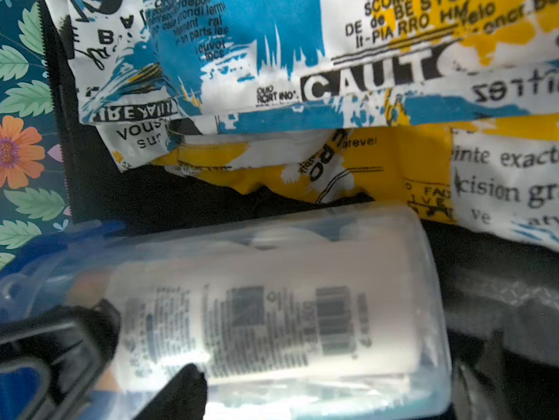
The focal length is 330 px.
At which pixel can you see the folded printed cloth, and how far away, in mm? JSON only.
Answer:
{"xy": [396, 11], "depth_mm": 88}

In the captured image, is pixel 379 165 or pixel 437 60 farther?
pixel 379 165

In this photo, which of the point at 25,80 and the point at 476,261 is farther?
the point at 25,80

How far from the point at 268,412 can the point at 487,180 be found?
3.98 inches

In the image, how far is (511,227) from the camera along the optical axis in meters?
0.098

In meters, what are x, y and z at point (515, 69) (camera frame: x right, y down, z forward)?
(0.062, -0.034, 0.076)

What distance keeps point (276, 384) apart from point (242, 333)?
0.019 m

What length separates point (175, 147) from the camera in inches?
7.55

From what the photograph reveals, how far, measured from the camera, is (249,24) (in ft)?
0.403

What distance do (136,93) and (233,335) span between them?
0.130 m

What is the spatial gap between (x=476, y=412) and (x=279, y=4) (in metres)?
0.132

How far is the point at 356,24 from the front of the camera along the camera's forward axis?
0.322 feet

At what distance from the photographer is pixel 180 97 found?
156 millimetres

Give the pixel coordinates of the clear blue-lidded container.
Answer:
(268, 313)

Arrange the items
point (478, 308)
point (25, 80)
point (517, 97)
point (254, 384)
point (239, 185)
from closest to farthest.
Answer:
point (517, 97) → point (254, 384) → point (478, 308) → point (239, 185) → point (25, 80)

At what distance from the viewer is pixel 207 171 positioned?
0.617 ft

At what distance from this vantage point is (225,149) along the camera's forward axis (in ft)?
0.525

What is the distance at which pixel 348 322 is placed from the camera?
10.0 cm

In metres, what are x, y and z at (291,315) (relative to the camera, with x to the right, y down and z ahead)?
(0.005, 0.031, 0.106)
